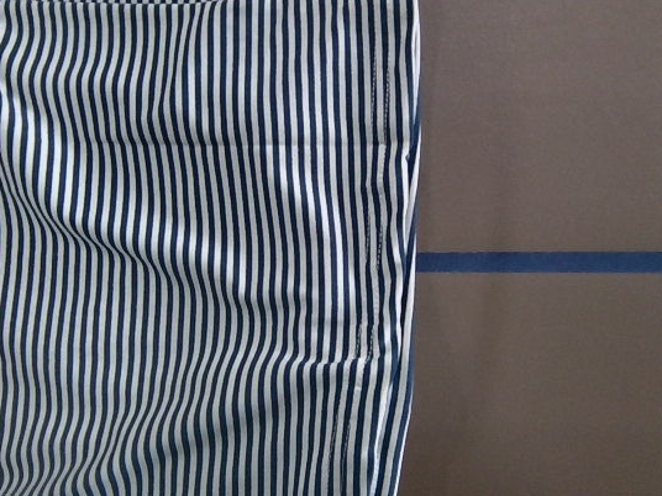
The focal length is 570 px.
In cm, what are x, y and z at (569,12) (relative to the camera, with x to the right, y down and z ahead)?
(11.3, -11.1, 27.6)

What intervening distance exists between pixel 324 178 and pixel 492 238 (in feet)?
0.282

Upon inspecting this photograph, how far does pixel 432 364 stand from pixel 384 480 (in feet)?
0.195

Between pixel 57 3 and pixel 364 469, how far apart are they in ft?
0.914

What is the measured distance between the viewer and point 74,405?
28.4 centimetres

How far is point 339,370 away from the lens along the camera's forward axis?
0.881ft

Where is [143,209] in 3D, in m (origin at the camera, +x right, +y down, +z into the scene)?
(-0.095, -0.020, 0.287)

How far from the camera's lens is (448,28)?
28.0cm

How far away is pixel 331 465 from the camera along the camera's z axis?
270 millimetres

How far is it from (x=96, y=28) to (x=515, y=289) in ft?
0.800

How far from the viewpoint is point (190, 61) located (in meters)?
0.281

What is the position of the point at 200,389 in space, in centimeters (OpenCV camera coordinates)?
(-6.4, 6.9, 27.6)

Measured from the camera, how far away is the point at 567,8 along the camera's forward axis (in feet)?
0.905

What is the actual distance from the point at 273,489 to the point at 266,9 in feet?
0.768

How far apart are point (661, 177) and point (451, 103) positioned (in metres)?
0.103

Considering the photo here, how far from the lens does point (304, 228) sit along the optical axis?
275mm

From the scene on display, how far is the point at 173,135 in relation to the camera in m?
0.279

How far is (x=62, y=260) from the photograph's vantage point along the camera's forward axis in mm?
290
